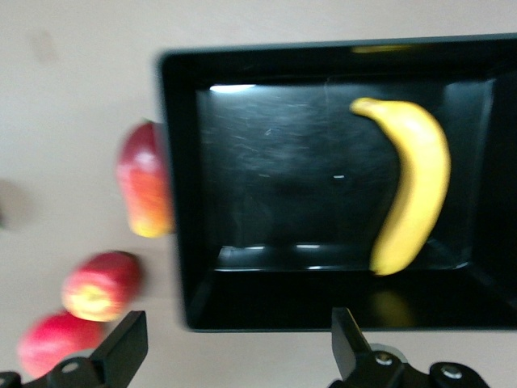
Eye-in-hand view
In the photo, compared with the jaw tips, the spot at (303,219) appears higher.
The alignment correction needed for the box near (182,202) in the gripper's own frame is 62 millimetres to the left and 47 millimetres up.
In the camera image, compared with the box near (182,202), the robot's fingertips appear lower.
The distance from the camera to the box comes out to 286 millimetres.
